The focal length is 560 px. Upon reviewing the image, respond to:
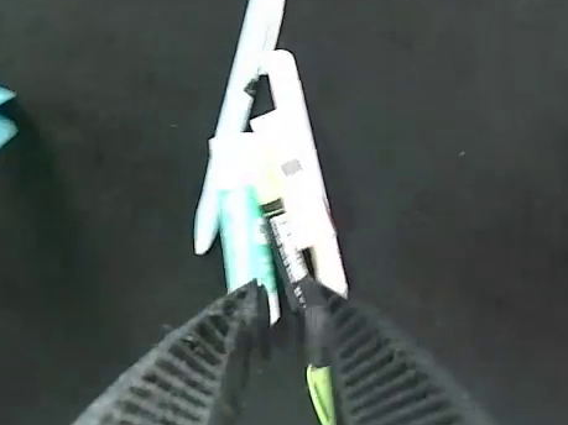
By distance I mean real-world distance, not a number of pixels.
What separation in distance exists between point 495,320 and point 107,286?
0.179 metres

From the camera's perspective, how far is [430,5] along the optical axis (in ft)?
0.910

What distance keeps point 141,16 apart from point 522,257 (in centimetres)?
21.4

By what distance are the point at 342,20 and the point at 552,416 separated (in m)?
0.213

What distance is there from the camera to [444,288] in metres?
0.260

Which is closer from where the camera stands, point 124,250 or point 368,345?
point 368,345

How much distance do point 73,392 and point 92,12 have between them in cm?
17.2

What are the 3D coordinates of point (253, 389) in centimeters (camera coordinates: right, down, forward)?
(-1.4, 8.0, 25.2)

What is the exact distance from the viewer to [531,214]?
0.874ft

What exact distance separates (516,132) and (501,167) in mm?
19

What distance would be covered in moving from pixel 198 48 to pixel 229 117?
37 mm

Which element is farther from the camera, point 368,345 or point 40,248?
point 40,248

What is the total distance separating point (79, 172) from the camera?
0.849ft

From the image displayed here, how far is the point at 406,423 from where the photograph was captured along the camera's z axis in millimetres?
88

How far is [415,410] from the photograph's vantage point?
0.090m

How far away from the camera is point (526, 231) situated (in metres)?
0.265

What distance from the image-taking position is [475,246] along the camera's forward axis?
0.864 ft

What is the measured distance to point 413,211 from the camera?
0.866ft

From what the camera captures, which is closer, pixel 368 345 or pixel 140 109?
pixel 368 345

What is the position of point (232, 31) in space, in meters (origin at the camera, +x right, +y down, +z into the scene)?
(-0.025, -0.086, 0.271)

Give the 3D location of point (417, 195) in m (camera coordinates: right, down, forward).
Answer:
(0.064, -0.008, 0.265)
